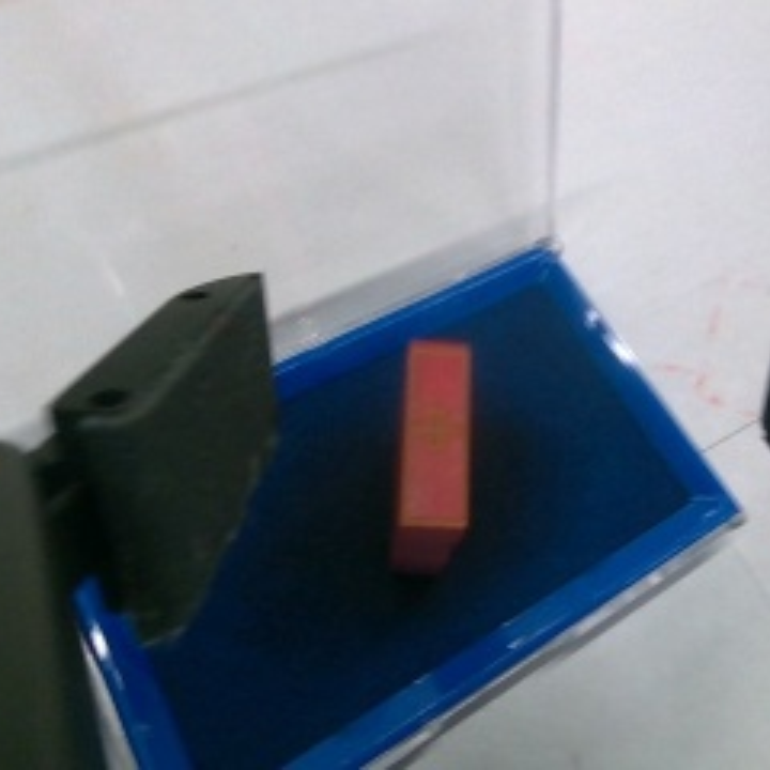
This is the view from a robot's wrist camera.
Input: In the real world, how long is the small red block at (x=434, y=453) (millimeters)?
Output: 44 mm
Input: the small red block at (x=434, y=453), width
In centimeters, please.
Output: 1.1 cm
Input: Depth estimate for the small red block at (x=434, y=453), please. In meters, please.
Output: 0.116 m
